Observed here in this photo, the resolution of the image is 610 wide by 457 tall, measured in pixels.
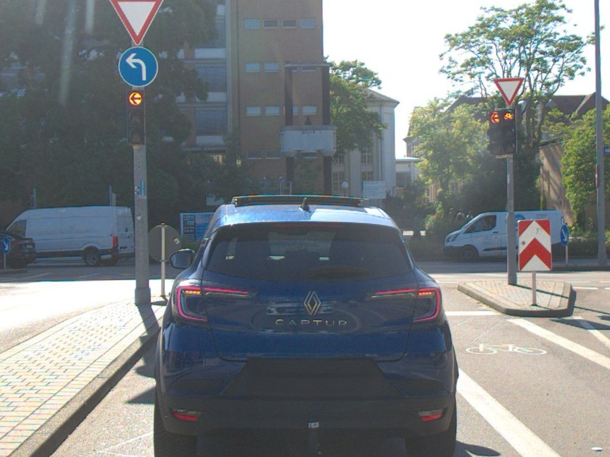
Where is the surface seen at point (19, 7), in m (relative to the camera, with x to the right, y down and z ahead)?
(-15.57, -11.51, 49.78)

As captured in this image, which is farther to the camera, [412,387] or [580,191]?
[580,191]

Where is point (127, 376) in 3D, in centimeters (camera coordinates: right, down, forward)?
(-164, 130, 850)

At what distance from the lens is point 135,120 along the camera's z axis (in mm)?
53578

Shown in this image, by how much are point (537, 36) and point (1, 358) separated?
6456 centimetres

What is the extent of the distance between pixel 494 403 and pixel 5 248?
1105 inches

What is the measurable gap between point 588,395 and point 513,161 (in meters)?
32.0

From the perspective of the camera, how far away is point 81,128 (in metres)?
53.3

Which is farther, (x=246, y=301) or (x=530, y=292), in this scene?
(x=530, y=292)

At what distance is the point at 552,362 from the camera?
9.33 meters

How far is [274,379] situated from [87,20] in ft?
166

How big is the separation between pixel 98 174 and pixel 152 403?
45463 millimetres

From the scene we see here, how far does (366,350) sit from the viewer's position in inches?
196

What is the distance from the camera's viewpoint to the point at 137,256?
41175 millimetres

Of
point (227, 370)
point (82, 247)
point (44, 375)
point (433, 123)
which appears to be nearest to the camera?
point (227, 370)

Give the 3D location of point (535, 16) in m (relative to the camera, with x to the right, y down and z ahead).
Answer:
(16.77, -14.69, 66.62)

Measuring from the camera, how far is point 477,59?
73.9m

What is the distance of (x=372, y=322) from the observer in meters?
5.03

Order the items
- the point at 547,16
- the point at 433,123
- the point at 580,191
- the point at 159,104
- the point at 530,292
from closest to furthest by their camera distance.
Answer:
the point at 530,292
the point at 580,191
the point at 159,104
the point at 547,16
the point at 433,123

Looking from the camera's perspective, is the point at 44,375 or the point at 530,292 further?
the point at 530,292

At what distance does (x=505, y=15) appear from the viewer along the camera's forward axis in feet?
224

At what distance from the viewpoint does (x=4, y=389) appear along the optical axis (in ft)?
23.9

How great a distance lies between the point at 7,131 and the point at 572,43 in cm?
4218
